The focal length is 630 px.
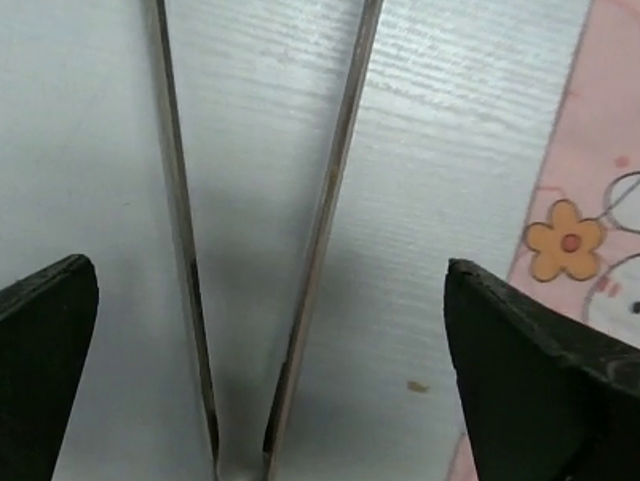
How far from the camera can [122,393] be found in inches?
8.09

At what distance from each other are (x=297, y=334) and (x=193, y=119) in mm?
76

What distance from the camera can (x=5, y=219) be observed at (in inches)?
7.66

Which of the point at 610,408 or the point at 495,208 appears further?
the point at 495,208

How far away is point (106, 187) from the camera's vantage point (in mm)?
194

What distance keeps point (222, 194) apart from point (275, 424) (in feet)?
0.254

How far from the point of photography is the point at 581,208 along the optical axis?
0.201 metres

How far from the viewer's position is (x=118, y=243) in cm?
19.7

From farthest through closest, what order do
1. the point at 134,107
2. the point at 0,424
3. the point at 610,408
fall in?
the point at 134,107
the point at 0,424
the point at 610,408

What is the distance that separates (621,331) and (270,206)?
120 mm

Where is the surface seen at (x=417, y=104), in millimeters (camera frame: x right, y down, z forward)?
(30, -42, 194)

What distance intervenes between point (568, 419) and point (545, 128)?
131mm

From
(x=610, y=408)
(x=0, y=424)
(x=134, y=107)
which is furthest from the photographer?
(x=134, y=107)

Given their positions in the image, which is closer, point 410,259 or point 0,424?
point 0,424

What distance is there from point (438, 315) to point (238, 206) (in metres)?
0.073

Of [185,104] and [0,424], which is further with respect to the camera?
[185,104]

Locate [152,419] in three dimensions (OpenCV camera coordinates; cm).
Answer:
(-5.5, 5.9, 20.7)

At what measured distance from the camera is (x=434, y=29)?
19.1 cm

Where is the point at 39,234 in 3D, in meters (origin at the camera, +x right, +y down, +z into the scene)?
(-0.090, -0.002, 0.196)

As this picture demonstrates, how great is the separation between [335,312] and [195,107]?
0.078 meters

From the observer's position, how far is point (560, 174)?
199 millimetres

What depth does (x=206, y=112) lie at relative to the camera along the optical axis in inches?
7.54

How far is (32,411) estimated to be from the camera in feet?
0.378
